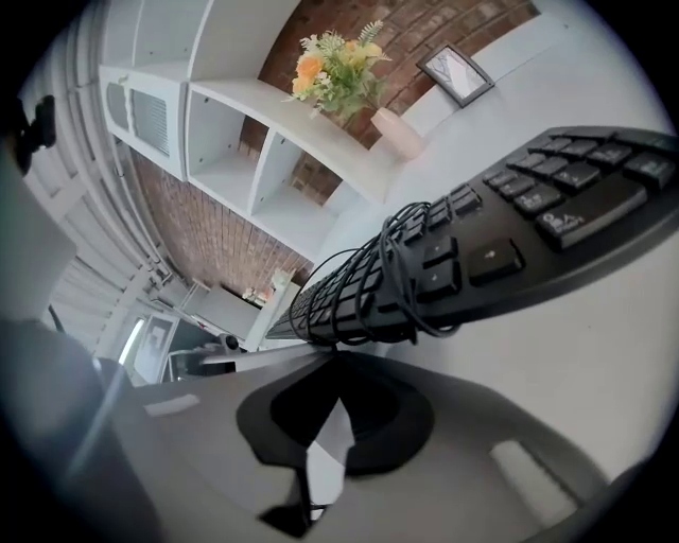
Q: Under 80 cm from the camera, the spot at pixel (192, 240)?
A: no
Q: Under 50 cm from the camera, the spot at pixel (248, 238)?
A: no
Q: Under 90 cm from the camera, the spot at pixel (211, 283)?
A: no
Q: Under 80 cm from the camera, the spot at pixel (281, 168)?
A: yes
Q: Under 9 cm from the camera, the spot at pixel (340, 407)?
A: no
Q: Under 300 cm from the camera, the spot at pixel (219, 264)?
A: yes
